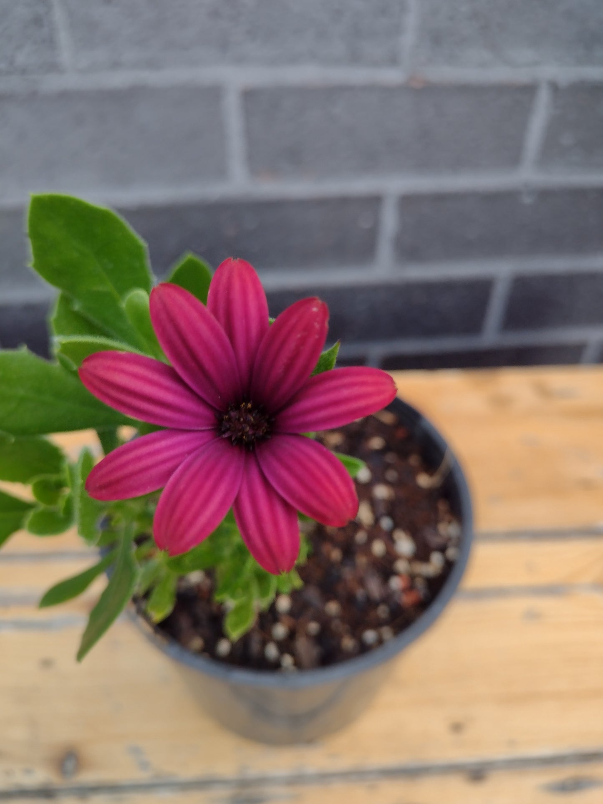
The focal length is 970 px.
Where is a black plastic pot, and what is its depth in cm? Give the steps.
Position in the image: (330, 684)
Endpoints: (239, 732), (468, 489)
Size in the image = sqrt((468 - 239)^2 + (732 - 489)^2) = 334 px
True size ≈ 11.8 cm
Distance from the camera = focal length * true size / size in the image = 970 * 11.8 / 334 = 34.3 cm
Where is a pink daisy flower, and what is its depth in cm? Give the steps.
Position in the image: (234, 418)
Endpoints: (186, 290), (285, 570)
Size in the image = sqrt((285 - 186)^2 + (570 - 290)^2) = 297 px
True size ≈ 7.2 cm
Distance from the camera = focal length * true size / size in the image = 970 * 7.2 / 297 = 23.5 cm
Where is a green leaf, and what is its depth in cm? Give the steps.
Position in the image: (89, 257)
Endpoints: (41, 196), (137, 344)
Size in the image = sqrt((137 - 41)^2 + (344 - 196)^2) = 176 px
True size ≈ 5.1 cm
Distance from the camera = focal length * true size / size in the image = 970 * 5.1 / 176 = 28.1 cm
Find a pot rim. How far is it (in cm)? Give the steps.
Position in the image: (355, 660)
Endpoints: (230, 682), (471, 506)
Size in the image = sqrt((471 - 230)^2 + (682 - 506)^2) = 298 px
True size ≈ 9.8 cm
Distance from the camera = focal length * true size / size in the image = 970 * 9.8 / 298 = 31.9 cm
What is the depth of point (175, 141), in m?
0.446
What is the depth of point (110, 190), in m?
0.462
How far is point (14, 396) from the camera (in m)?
0.267
